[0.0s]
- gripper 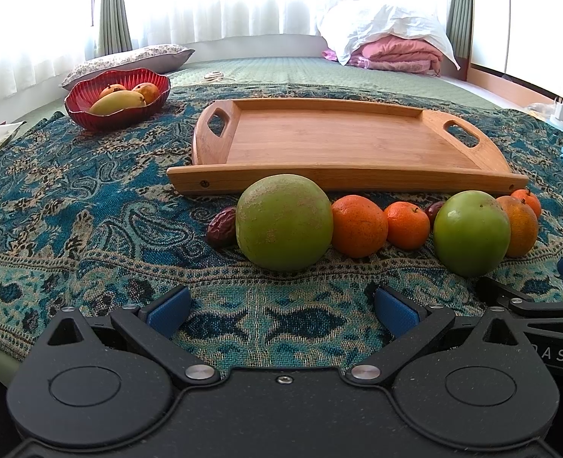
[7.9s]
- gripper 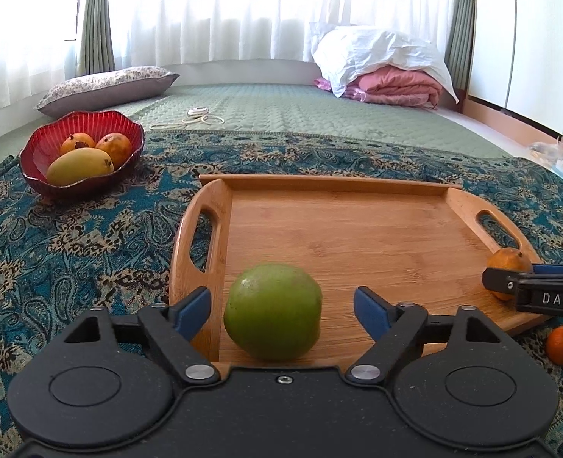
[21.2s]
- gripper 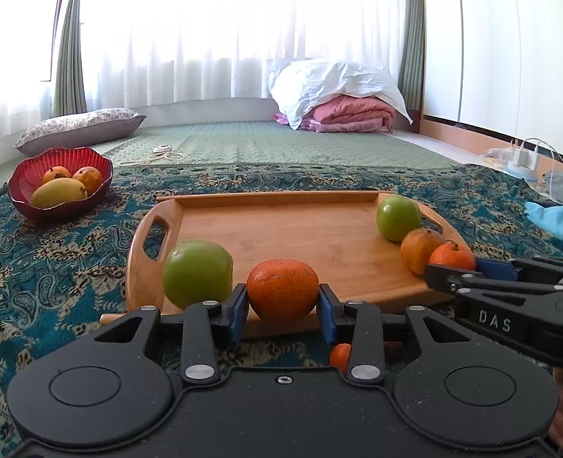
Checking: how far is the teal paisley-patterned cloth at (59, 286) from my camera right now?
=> about 0.223 m
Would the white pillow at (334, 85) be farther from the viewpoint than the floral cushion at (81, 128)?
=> yes
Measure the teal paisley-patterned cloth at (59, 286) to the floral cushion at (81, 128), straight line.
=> about 1.125 m
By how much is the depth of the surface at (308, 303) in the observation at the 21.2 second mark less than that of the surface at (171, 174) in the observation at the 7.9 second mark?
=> 0.238 m
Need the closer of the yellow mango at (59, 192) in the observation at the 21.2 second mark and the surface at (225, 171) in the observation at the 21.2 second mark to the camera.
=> the yellow mango at (59, 192) in the observation at the 21.2 second mark
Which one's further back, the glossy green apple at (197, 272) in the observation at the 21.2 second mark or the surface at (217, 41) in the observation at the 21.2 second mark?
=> the surface at (217, 41) in the observation at the 21.2 second mark
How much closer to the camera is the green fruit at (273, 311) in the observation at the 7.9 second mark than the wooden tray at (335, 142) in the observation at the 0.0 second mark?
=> 0.172 m
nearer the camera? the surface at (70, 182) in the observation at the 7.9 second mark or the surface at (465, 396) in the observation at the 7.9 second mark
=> the surface at (465, 396) in the observation at the 7.9 second mark
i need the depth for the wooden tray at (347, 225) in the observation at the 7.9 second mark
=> about 0.292 m
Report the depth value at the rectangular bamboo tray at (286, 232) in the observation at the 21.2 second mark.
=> about 0.343 m
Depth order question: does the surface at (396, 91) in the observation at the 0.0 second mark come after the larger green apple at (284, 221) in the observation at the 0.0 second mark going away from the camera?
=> yes
